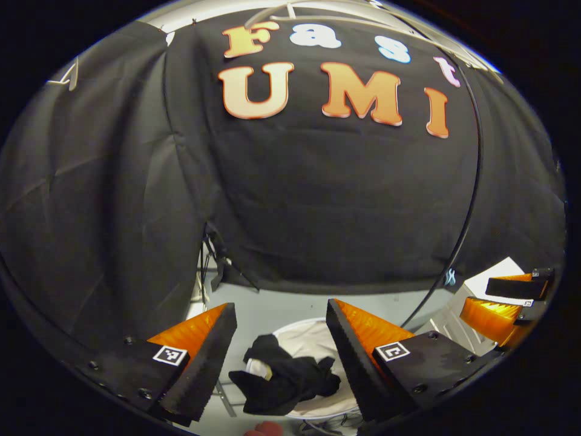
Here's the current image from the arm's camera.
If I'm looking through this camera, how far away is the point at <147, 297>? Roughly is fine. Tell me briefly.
Close to 580 millimetres.
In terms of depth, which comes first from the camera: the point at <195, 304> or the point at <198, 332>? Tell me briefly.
Looks like the point at <198, 332>.
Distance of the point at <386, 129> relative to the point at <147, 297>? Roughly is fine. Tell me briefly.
About 1277 millimetres apart.
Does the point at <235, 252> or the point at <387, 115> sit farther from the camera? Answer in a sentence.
The point at <235, 252> is farther.
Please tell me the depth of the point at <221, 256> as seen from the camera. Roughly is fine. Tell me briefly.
Around 866 millimetres.
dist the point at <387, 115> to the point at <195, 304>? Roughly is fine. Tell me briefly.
Just about 1347 millimetres.
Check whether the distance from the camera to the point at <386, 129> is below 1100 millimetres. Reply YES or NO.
YES
